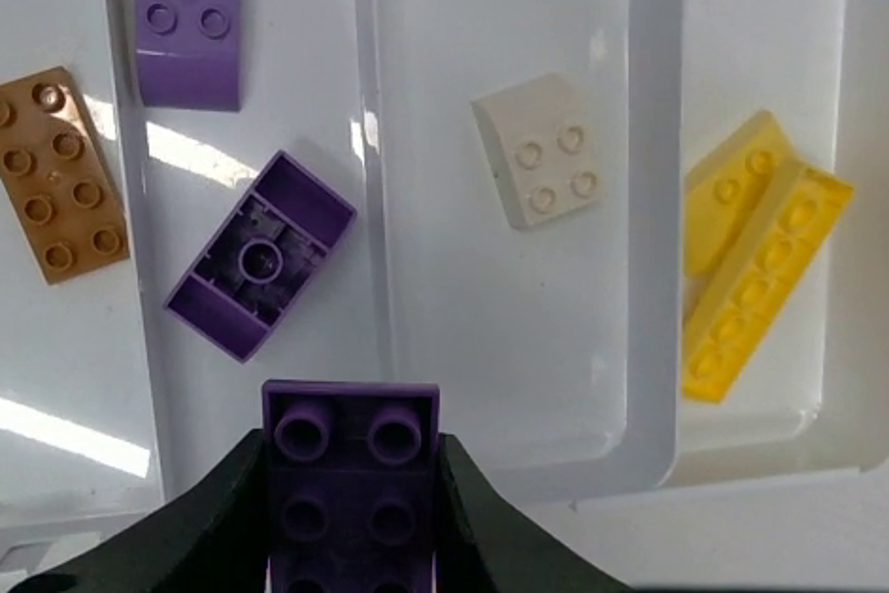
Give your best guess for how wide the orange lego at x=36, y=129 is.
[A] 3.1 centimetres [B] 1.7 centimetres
[A]
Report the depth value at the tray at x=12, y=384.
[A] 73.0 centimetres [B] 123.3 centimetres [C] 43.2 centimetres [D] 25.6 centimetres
[D]
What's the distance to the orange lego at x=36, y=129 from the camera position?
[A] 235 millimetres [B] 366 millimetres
[A]
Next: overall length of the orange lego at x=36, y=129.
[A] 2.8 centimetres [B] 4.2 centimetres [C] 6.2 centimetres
[C]
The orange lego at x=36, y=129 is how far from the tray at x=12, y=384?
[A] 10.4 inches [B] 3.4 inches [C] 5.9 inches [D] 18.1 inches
[B]
